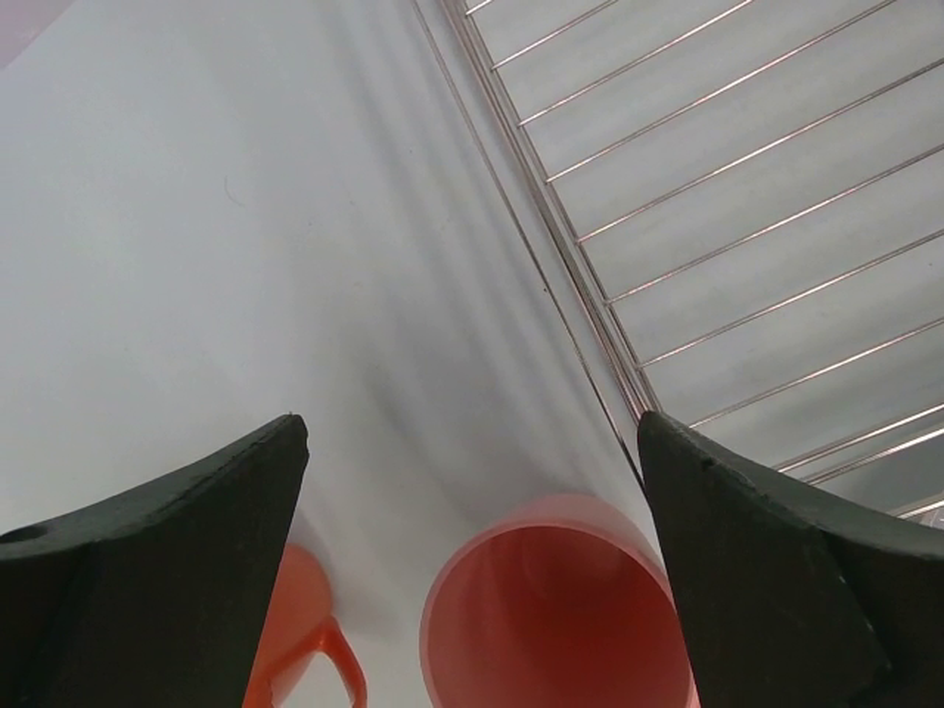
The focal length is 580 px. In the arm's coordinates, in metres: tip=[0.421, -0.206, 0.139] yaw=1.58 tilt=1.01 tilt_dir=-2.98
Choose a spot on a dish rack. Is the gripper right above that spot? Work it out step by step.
Dish rack: pixel (729, 161)
Spot straight below the gripper: (535, 423)
Gap right in the picture ≈ 0.089 m
Gap up in the picture ≈ 0.113 m
Picture right, in the arm's axes = (cos(yaw), sin(yaw)) = (cos(1.58), sin(1.58)) = (-0.009, 1.000)
Picture up, in the arm's axes = (-sin(yaw), cos(yaw)) = (-1.000, -0.009)
Move = gap right × picture right + gap up × picture up = 0.089 × (-0.009, 1.000) + 0.113 × (-1.000, -0.009) = (-0.114, 0.088) m
Goal = tip + move = (0.421, -0.206) + (-0.114, 0.088) = (0.307, -0.118) m
Distance to move = √((-0.114)² + 0.088²) = 0.144 m
Lined up (within 0.02 m)? 0.144 ≥ 0.02, so no
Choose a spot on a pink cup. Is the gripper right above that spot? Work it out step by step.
Pink cup: pixel (549, 612)
Spot straight below the gripper: (535, 423)
Gap right in the picture ≈ 0.005 m
Gap up in the picture ≈ -0.082 m
Picture right, in the arm's axes = (cos(yaw), sin(yaw)) = (cos(1.58), sin(1.58)) = (-0.009, 1.000)
Picture up, in the arm's axes = (-sin(yaw), cos(yaw)) = (-1.000, -0.009)
Move = gap right × picture right + gap up × picture up = 0.005 × (-0.009, 1.000) + (-0.082) × (-1.000, -0.009) = (0.082, 0.006) m
Goal = tip + move = (0.421, -0.206) + (0.082, 0.006) = (0.503, -0.200) m
Distance to move = √(0.082² + 0.006²) = 0.082 m
Lined up (within 0.02 m)? 0.082 ≥ 0.02, so no
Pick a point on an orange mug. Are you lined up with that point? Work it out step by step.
Orange mug: pixel (300, 630)
Spot straight below the gripper: (535, 423)
Gap right in the picture ≈ -0.098 m
Gap up in the picture ≈ -0.087 m
Picture right, in the arm's axes = (cos(yaw), sin(yaw)) = (cos(1.58), sin(1.58)) = (-0.009, 1.000)
Picture up, in the arm's axes = (-sin(yaw), cos(yaw)) = (-1.000, -0.009)
Move = gap right × picture right + gap up × picture up = -0.098 × (-0.009, 1.000) + (-0.087) × (-1.000, -0.009) = (0.088, -0.097) m
Goal = tip + move = (0.421, -0.206) + (0.088, -0.097) = (0.509, -0.303) m
Distance to move = √(0.088² + (-0.097)²) = 0.131 m
Lined up (within 0.02 m)? 0.131 ≥ 0.02, so no
